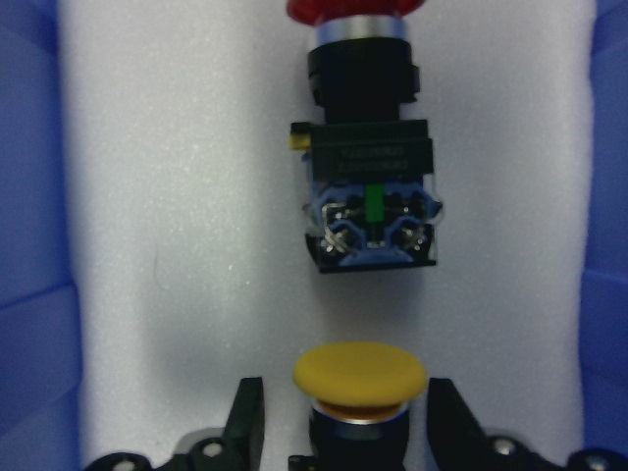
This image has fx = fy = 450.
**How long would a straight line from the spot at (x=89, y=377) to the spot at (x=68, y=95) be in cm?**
About 9.1 cm, straight-line.

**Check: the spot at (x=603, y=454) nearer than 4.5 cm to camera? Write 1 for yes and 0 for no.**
0

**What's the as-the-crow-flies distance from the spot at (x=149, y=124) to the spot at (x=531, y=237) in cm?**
I get 13.2 cm.

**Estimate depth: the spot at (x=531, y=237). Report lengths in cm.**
The depth is 15.5 cm.

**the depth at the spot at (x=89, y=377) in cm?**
Somewhere near 14.9 cm.

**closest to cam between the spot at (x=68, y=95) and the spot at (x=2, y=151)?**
The spot at (x=2, y=151) is the nearer one.

